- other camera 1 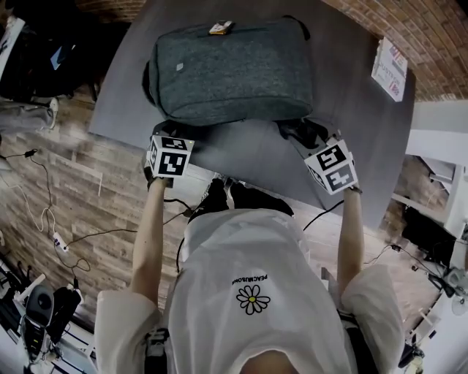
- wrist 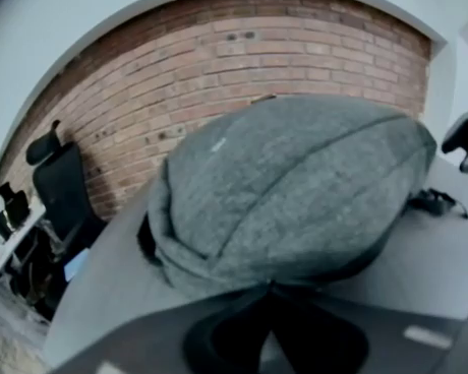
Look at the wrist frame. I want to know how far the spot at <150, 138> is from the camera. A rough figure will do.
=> Approx. 0.74 metres.
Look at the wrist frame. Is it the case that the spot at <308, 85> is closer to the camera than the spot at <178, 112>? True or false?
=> True.
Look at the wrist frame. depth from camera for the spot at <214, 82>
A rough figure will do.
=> Approx. 0.61 metres.
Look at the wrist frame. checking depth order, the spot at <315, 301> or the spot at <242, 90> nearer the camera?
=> The spot at <315, 301>.
